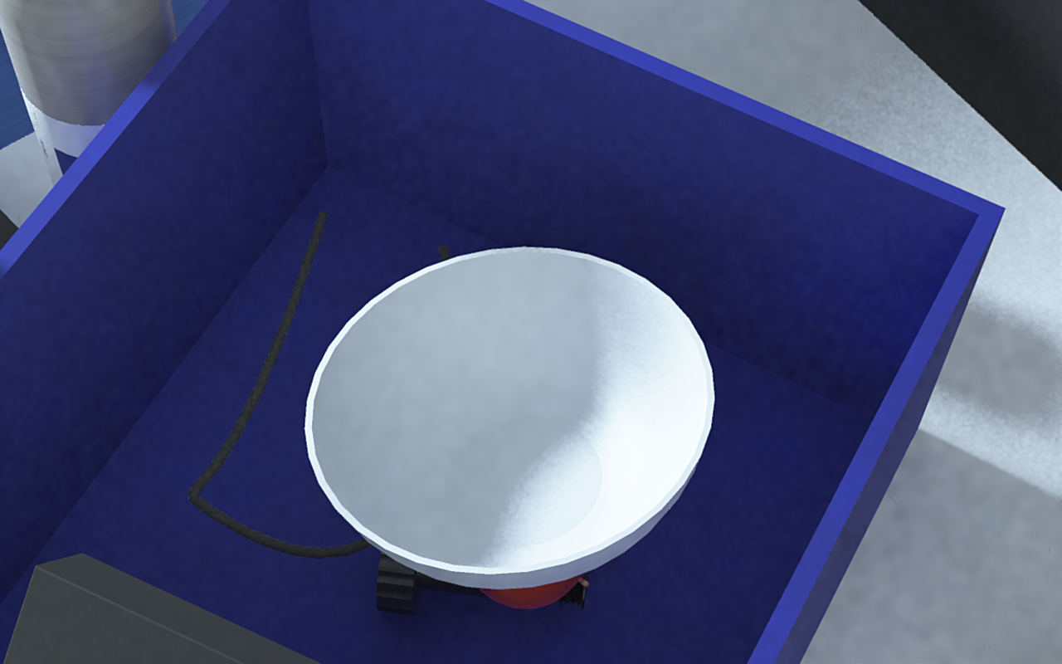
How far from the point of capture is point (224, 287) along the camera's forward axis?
3.691ft

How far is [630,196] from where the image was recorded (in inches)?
41.32

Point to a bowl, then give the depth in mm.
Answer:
[510,416], 945 mm

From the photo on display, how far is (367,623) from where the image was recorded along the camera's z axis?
3.391ft

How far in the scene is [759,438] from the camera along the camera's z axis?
109.6cm

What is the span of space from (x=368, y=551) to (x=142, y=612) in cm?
28.0

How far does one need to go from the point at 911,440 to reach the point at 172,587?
1.374 feet

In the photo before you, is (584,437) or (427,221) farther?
(427,221)

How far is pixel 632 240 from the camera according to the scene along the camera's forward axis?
1.083 meters

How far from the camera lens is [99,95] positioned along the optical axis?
0.992m

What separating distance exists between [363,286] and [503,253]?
231mm

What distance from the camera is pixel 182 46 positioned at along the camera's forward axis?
0.959 meters

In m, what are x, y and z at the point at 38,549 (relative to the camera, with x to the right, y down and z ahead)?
(-0.268, 0.118, 1.049)

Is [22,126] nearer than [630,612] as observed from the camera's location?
No

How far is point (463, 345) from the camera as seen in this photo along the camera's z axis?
0.947 metres

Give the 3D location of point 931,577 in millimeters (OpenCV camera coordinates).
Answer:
(219, 134, 1057)

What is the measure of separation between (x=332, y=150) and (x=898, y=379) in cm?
43.9

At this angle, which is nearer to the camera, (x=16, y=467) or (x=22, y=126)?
(x=16, y=467)
